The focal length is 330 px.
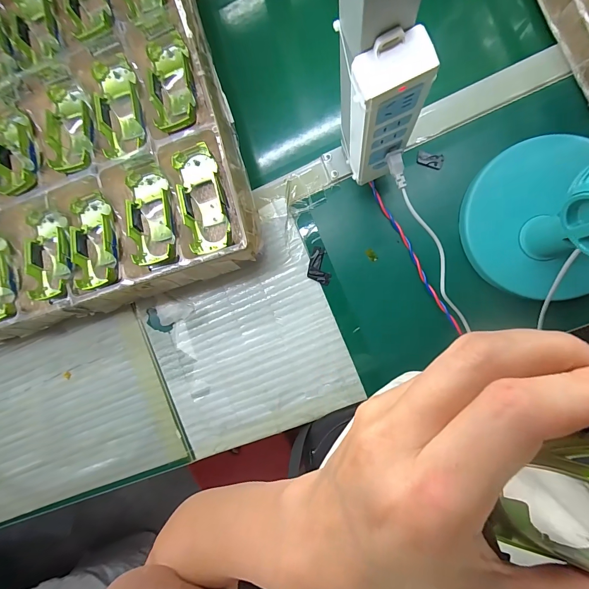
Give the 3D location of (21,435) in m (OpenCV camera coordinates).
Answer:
(-0.445, 0.229, 0.532)

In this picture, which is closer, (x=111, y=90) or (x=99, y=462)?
(x=111, y=90)

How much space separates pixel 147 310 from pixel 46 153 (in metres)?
0.26

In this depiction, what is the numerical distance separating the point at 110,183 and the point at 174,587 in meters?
0.45

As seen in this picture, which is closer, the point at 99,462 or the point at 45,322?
the point at 45,322

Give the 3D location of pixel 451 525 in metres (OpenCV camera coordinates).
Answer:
(0.040, 0.059, 0.083)

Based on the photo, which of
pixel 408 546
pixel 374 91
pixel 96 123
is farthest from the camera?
pixel 96 123

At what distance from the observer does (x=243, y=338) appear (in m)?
0.48

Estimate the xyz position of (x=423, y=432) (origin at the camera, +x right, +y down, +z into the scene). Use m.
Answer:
(0.038, 0.040, 0.095)

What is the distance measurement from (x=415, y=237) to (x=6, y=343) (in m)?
0.61

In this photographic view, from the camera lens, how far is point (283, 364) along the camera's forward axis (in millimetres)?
474

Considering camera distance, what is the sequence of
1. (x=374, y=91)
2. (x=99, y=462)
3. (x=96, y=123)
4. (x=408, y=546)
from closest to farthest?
1. (x=408, y=546)
2. (x=374, y=91)
3. (x=96, y=123)
4. (x=99, y=462)

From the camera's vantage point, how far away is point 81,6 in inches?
17.50

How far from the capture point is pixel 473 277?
0.43m

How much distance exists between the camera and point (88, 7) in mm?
451

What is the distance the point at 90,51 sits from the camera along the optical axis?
426mm

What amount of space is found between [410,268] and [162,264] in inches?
12.73

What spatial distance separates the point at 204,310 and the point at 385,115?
0.35 meters

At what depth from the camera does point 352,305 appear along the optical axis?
0.46m

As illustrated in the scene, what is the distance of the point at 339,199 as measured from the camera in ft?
1.50

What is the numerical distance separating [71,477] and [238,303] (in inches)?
15.97

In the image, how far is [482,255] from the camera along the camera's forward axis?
416mm

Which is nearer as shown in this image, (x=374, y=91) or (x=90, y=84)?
(x=374, y=91)
